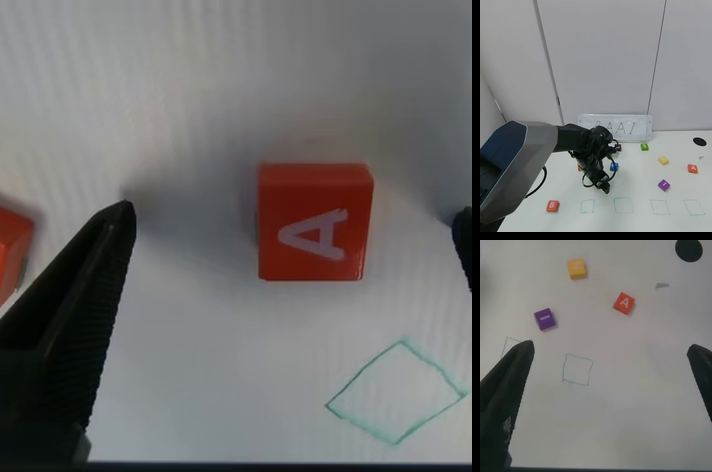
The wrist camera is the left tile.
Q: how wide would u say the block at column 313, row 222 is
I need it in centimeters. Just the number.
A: 2.8
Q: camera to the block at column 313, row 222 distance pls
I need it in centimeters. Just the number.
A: 10.8
